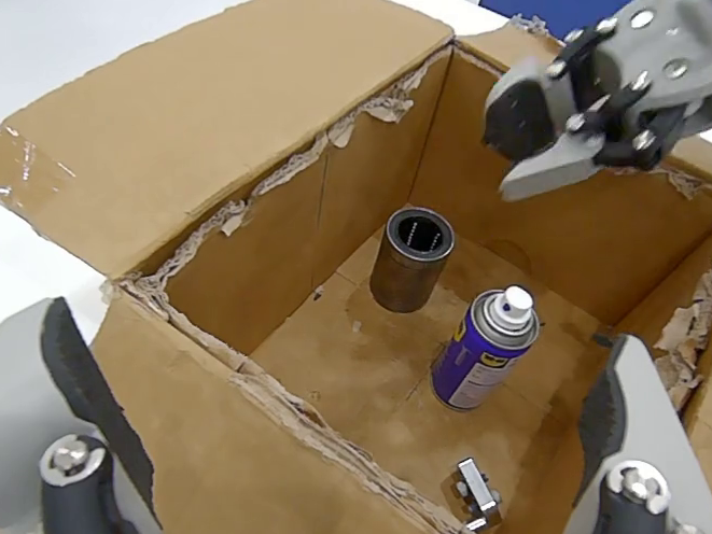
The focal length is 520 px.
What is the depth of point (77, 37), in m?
1.682
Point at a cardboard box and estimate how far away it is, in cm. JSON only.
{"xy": [231, 169], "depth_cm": 25.2}
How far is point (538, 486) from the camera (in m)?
0.354
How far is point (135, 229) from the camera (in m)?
0.224
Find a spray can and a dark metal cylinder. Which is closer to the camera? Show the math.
Spray can: pixel (499, 327), depth ≈ 30.4 cm
Dark metal cylinder: pixel (418, 240), depth ≈ 39.9 cm
Comparison: 30.4 < 39.9
Closer: spray can
